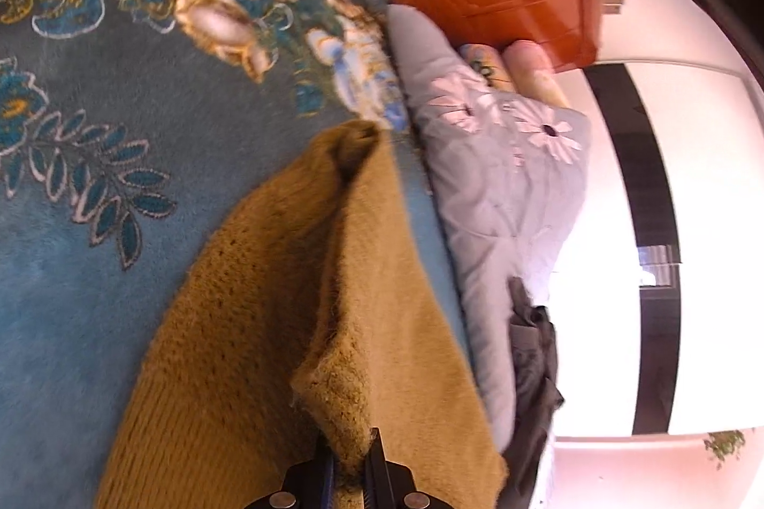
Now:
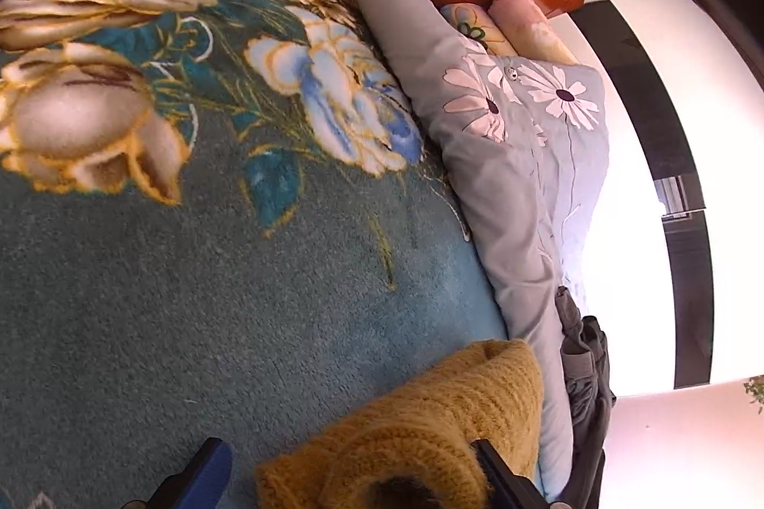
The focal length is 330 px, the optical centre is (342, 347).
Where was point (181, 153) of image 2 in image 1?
[266, 66]
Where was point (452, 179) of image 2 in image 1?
[425, 153]
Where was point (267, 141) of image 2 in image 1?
[309, 80]
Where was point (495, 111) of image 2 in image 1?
[469, 114]
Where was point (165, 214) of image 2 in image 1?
[254, 84]
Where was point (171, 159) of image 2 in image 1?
[261, 66]
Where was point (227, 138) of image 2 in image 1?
[289, 70]
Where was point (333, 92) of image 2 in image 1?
[353, 73]
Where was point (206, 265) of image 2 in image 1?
[267, 110]
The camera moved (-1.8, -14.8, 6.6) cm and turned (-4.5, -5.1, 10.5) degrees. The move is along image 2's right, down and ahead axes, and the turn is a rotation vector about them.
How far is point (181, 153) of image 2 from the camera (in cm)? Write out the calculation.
Same point in image 1: (266, 66)
Lens distortion: too large to triangulate
Depth ≈ 11.5 cm
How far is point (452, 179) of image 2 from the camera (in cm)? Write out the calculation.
Same point in image 1: (425, 153)
Lens distortion: too large to triangulate
Depth ≈ 28.9 cm
